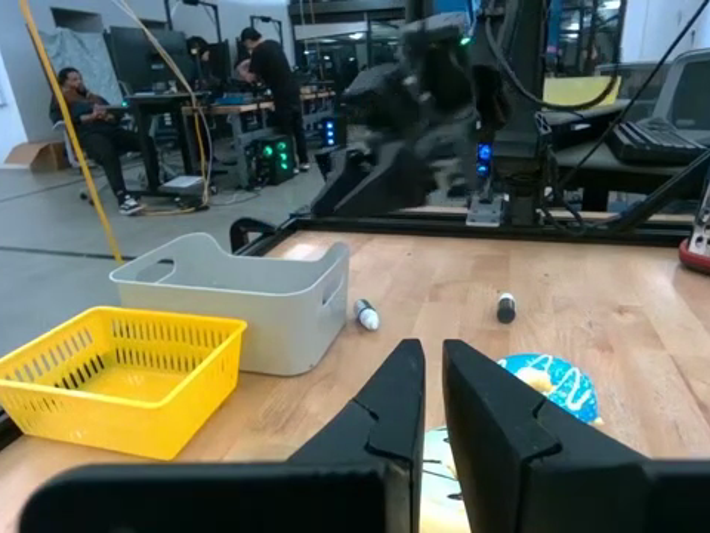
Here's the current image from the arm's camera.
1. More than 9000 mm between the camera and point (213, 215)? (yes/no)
No
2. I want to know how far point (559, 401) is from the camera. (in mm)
315 mm
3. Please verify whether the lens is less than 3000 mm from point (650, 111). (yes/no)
Yes
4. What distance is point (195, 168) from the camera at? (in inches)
168.9 in
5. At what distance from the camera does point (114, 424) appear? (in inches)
12.5 in
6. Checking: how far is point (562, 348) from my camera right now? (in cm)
42.8 cm
